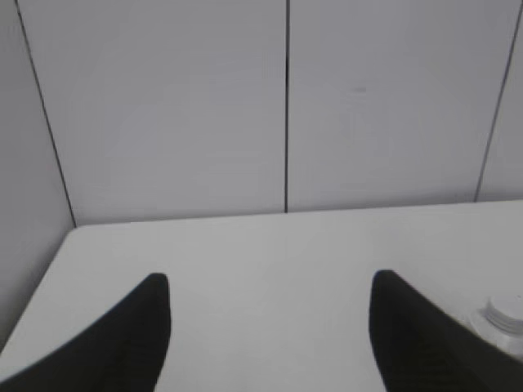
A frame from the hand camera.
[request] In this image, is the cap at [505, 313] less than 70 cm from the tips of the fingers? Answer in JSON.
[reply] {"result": true}
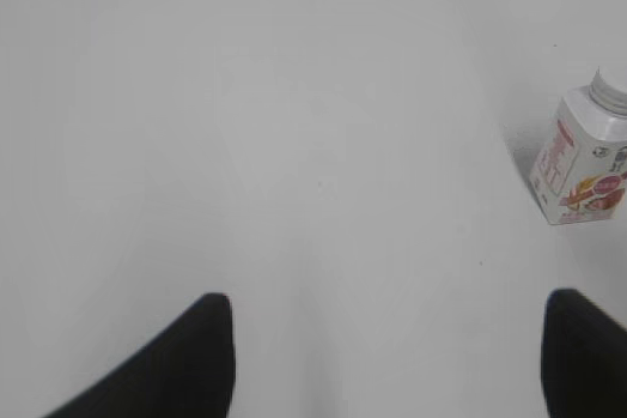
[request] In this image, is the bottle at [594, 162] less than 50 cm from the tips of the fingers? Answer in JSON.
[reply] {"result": true}
